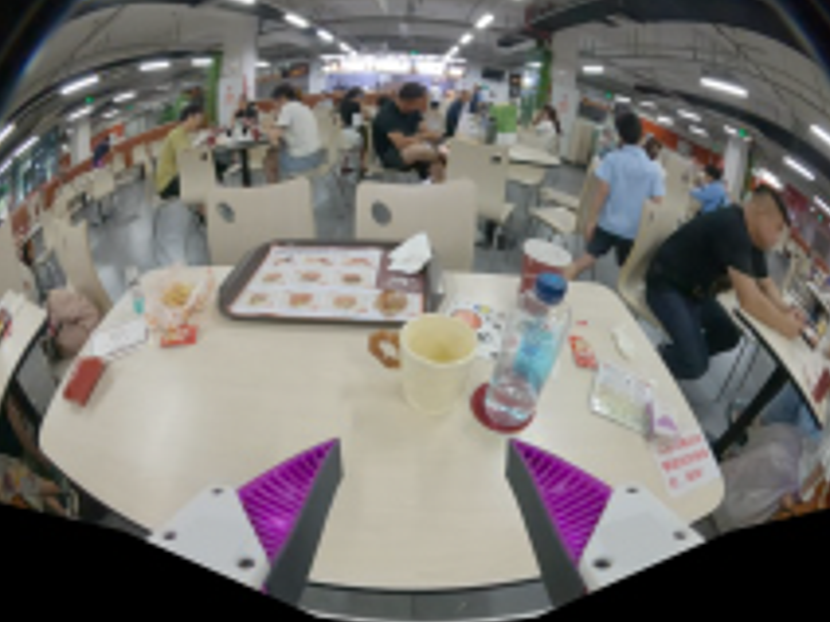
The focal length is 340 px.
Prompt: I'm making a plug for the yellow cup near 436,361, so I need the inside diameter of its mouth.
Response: about 3.2 in

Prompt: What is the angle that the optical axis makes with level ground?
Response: about 38°

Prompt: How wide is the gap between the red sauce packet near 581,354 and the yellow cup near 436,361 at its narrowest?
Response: about 8.4 in

